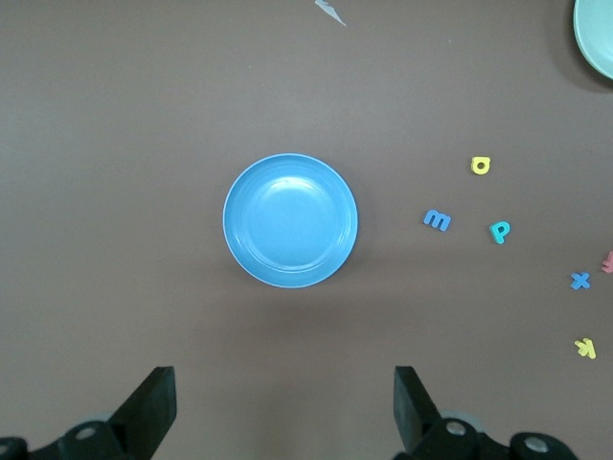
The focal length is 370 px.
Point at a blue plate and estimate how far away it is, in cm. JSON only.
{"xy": [290, 211], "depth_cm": 55.6}
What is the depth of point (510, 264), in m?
0.56
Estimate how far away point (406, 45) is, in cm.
52.3
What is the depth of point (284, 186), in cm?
55.1
